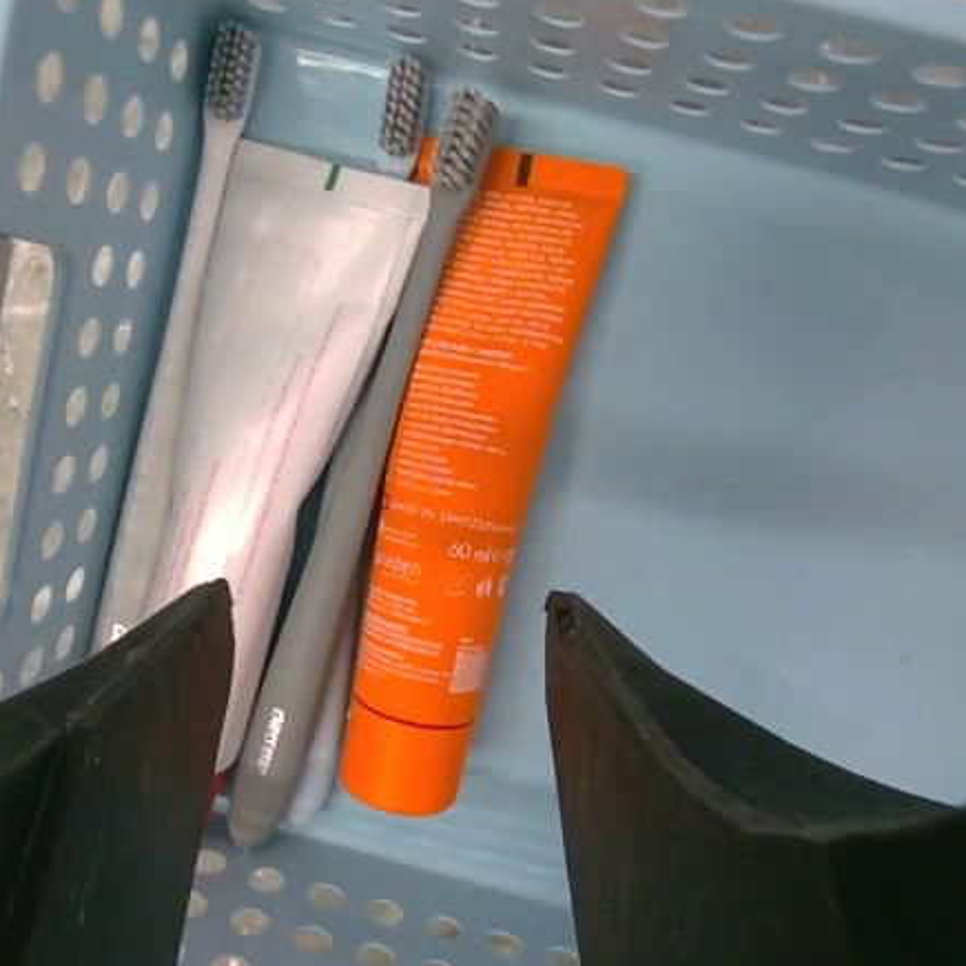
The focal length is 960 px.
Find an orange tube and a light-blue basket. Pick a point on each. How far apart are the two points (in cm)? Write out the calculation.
Orange tube: pixel (543, 213), depth ≈ 20.9 cm
Light-blue basket: pixel (940, 481), depth ≈ 22.4 cm
Offset across the image ≈ 11.1 cm
Depth offset = 22.4 - 20.9 = 1.5 cm
Straight-line distance = √(offset across the image² + depth offset²) = √(11.1² + 1.5²) = 11.2 cm
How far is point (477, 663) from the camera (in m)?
0.21
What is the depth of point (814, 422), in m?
0.22
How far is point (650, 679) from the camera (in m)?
0.10
